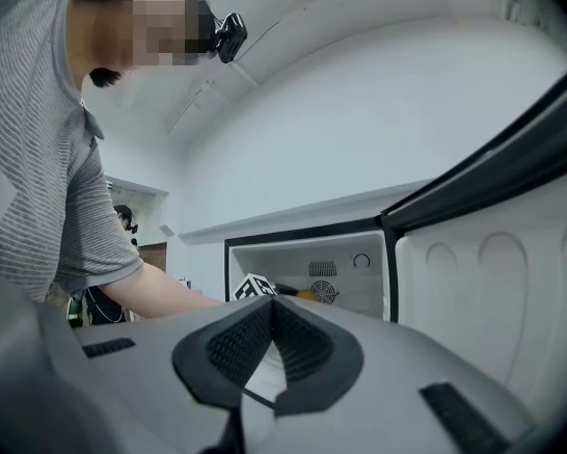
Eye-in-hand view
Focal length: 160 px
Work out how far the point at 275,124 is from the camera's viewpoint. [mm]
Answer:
1216
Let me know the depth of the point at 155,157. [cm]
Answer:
178.4
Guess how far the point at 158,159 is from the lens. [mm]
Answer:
1826
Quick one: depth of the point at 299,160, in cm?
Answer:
105.1
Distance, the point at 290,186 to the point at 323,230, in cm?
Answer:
83.3
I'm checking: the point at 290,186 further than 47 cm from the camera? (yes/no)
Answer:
yes
